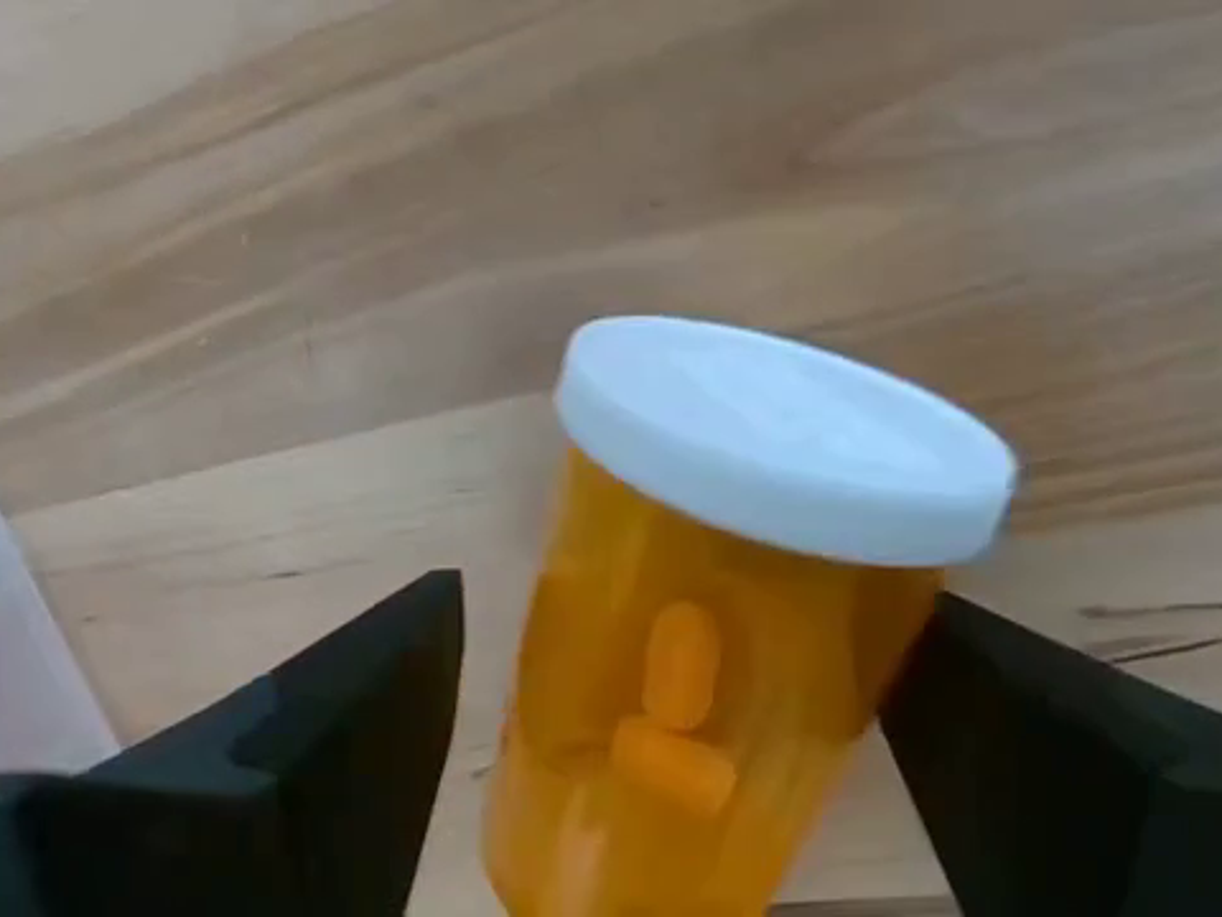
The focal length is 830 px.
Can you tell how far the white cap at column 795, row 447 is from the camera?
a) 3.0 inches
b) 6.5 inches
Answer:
a
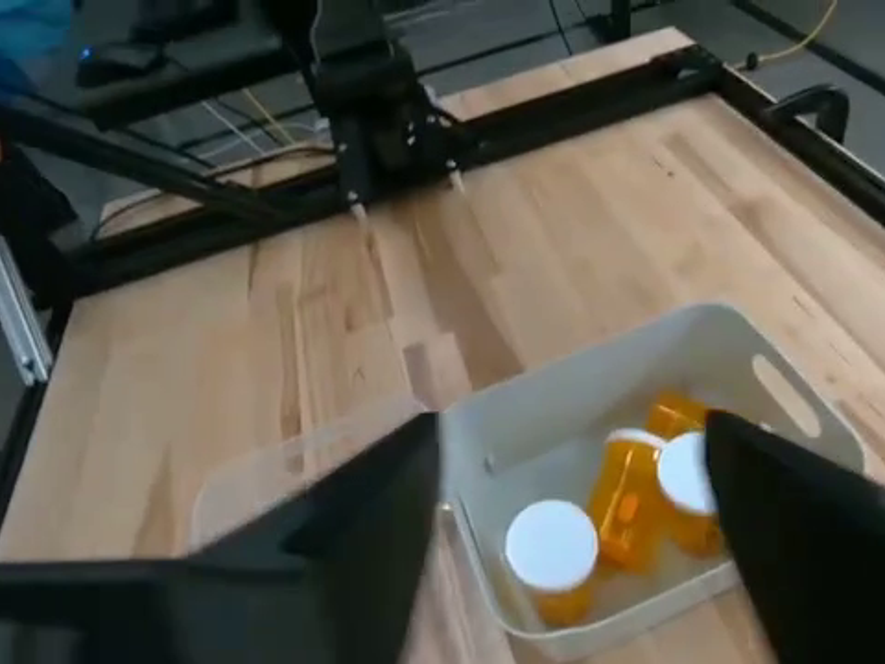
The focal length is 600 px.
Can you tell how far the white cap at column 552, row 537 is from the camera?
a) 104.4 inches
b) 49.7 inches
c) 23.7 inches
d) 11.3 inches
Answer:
d
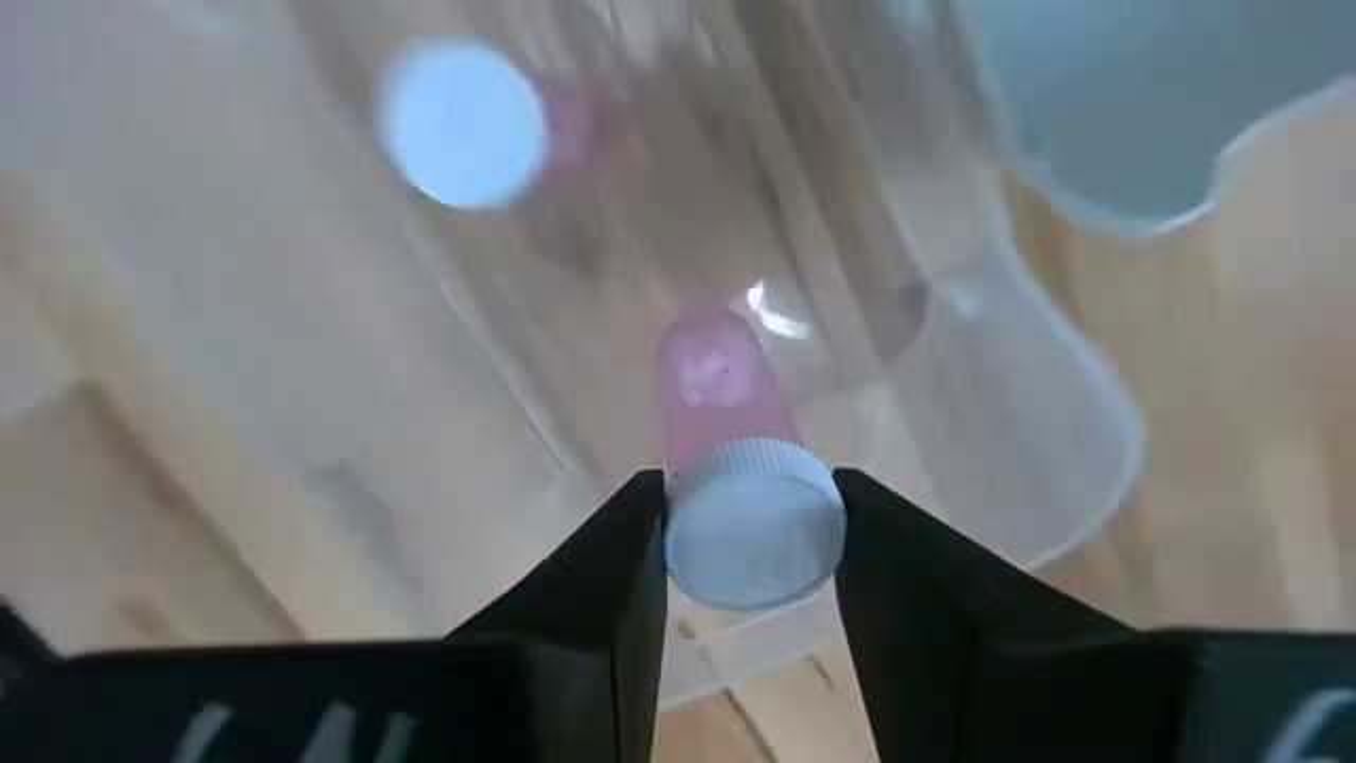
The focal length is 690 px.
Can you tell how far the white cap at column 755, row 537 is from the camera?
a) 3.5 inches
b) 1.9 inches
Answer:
a
